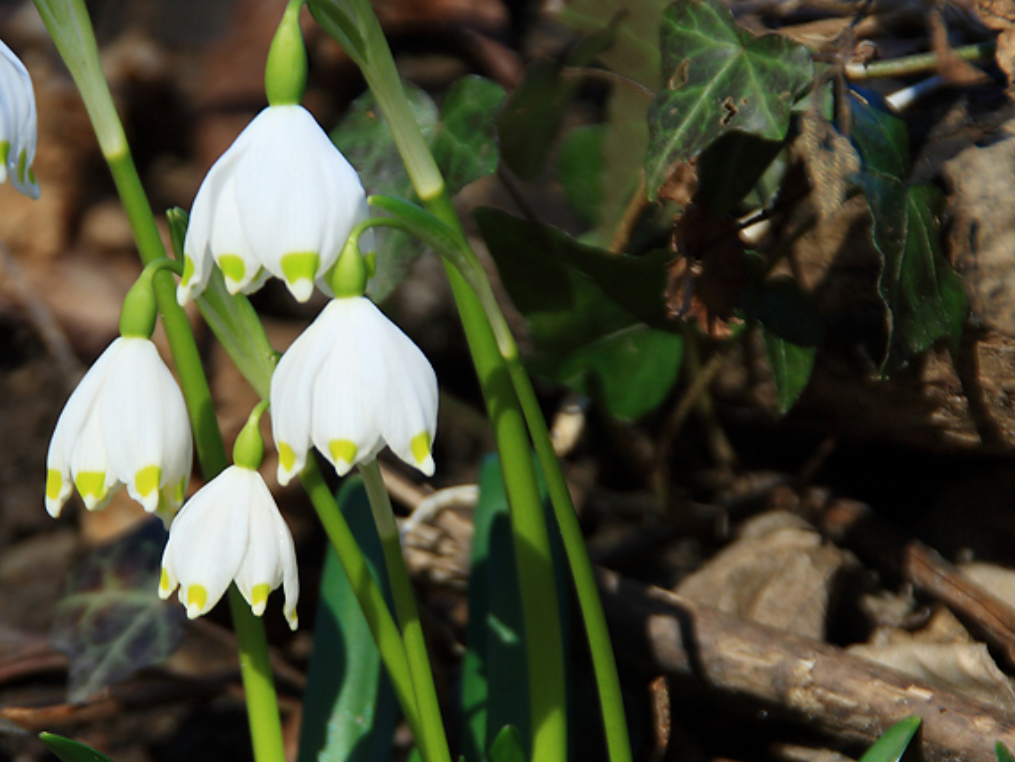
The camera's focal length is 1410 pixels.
the drooping flower head located at [275, 193] → the spot at [25, 323] length:
26.4cm
viewer distance to the spot at [168, 455]:
23.6cm
the narrow green leaf located at [345, 721] observed depth:
31.6cm
the green flower stem located at [179, 331] camera depth:
26.2cm
dist the green flower stem located at [179, 331] to the spot at [168, 455]:
3.4cm
depth to the drooping flower head located at [275, 193]:
21.9cm
greater camera distance (the spot at [25, 323], the spot at [593, 336]):
the spot at [25, 323]
